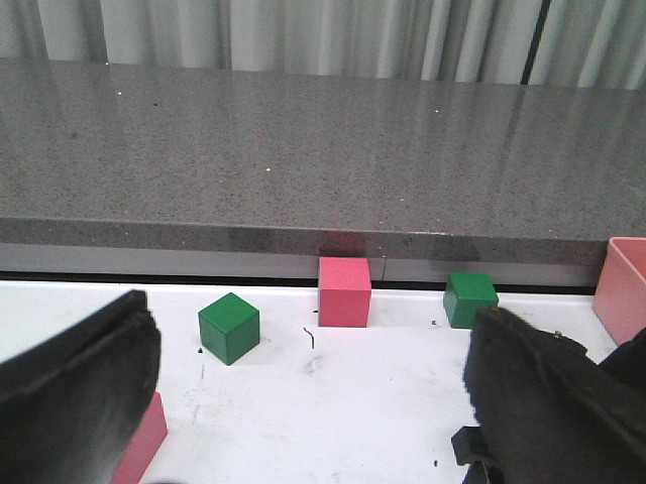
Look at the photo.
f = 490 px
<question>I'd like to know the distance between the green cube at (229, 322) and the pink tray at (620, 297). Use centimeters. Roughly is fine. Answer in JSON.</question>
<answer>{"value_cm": 44}</answer>
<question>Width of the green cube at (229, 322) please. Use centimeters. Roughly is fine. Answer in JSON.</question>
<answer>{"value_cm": 7}</answer>
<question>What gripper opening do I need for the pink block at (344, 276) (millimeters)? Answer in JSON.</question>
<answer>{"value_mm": 59}</answer>
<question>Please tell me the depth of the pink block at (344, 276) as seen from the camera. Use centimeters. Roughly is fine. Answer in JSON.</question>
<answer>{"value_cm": 58}</answer>
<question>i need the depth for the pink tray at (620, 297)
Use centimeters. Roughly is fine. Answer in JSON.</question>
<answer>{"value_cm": 58}</answer>
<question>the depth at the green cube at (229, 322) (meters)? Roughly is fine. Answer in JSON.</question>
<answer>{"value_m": 0.53}</answer>
